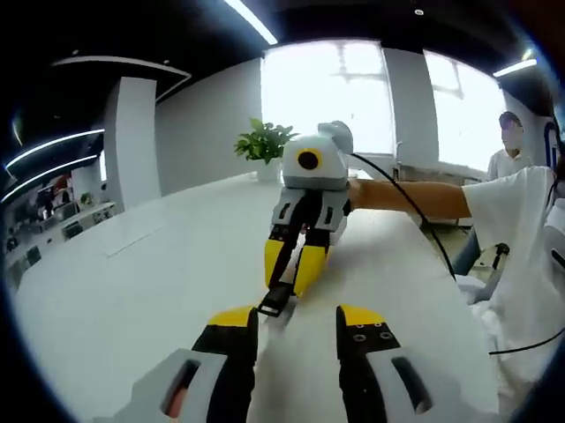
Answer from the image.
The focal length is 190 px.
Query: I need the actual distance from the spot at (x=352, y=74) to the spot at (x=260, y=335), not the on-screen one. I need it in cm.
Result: 269.2 cm
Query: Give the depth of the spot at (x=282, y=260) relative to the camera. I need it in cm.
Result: 18.7 cm
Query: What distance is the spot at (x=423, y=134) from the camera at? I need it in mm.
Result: 1714 mm
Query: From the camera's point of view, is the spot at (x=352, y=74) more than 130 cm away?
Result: yes
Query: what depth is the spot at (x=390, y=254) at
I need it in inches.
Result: 8.9 in
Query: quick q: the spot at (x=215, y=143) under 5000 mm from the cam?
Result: yes
